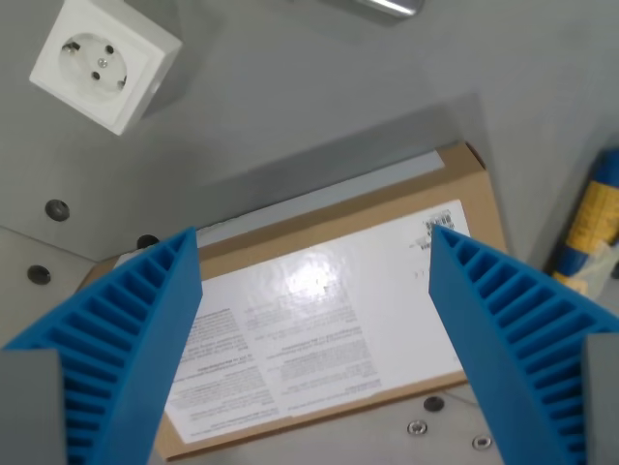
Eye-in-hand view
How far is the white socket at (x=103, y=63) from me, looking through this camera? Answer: About 36.2 cm
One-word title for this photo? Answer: Workbench
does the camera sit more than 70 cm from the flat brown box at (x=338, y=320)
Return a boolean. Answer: False
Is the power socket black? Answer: No, the power socket is white.
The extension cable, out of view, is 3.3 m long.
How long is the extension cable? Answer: The extension cable is 3.3 m long.
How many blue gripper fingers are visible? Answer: Two fingers
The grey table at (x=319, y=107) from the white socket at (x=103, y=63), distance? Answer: About 14.0 cm
